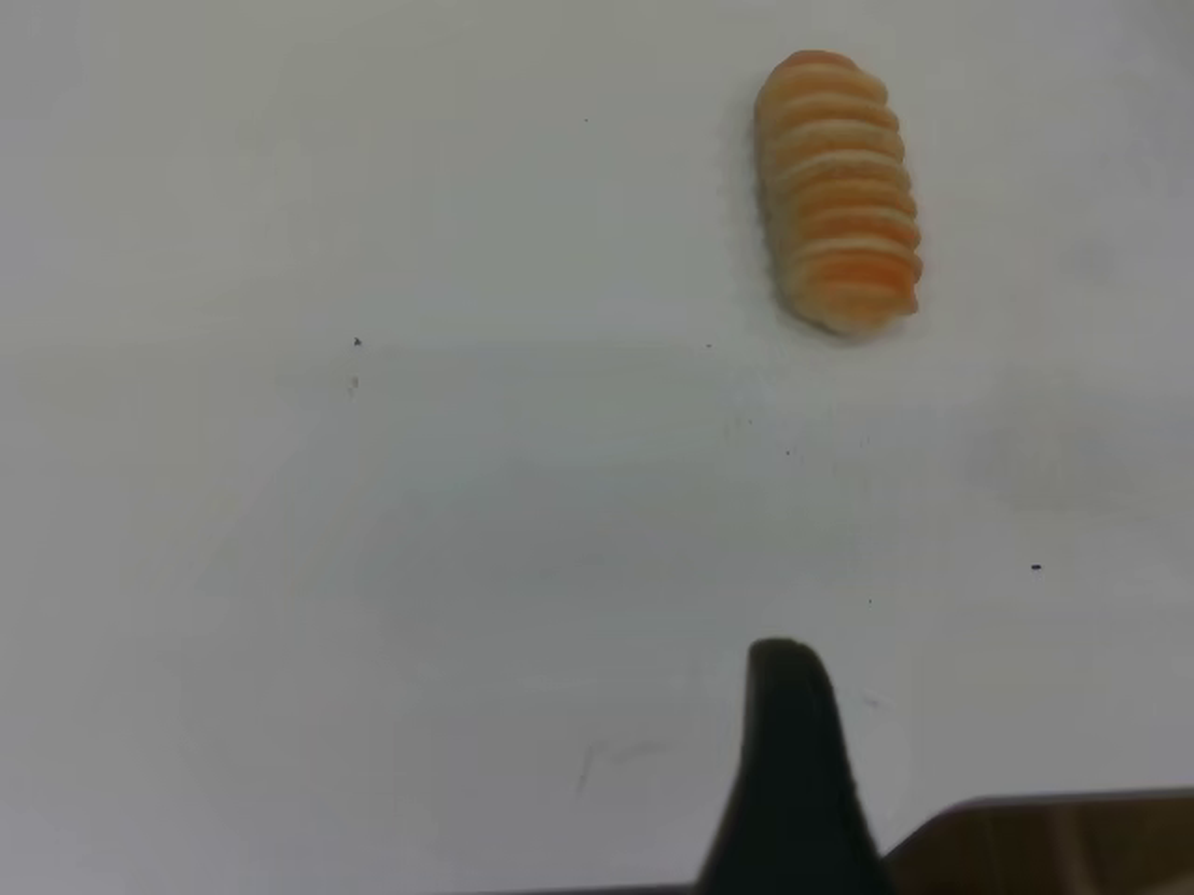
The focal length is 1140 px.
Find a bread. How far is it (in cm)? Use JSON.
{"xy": [840, 209], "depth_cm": 48.4}
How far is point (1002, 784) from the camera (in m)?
0.419
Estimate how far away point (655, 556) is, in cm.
45.3
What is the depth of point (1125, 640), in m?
0.446
